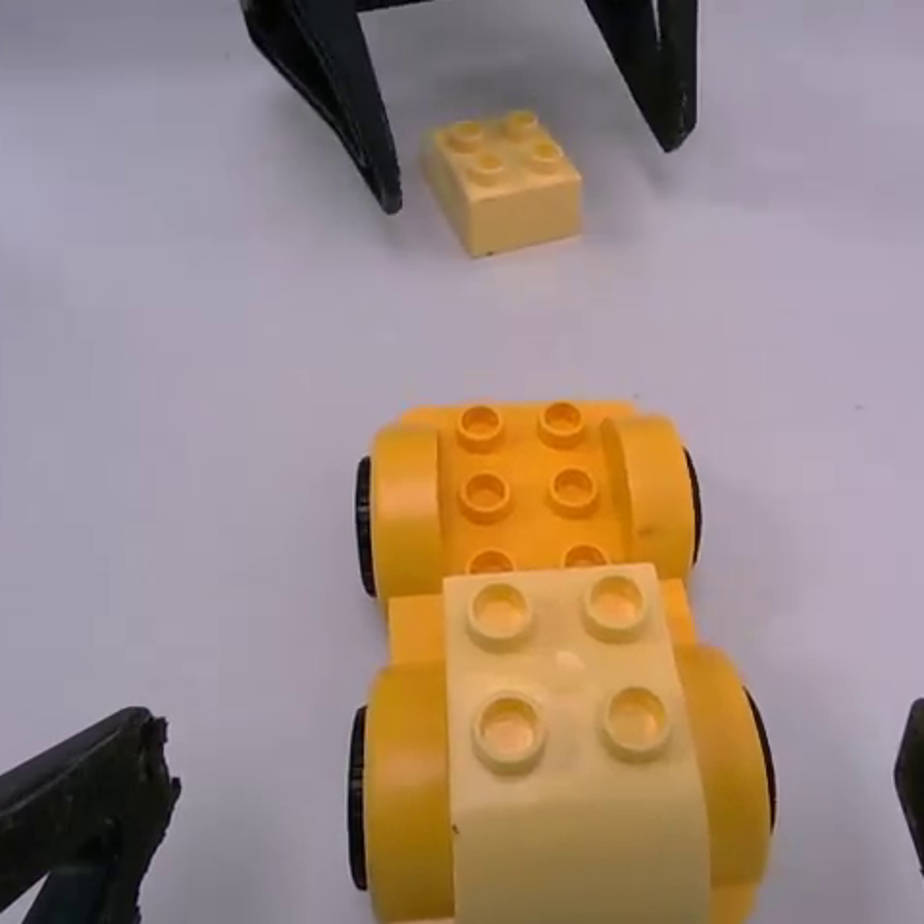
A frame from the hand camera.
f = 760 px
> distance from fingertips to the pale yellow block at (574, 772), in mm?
6
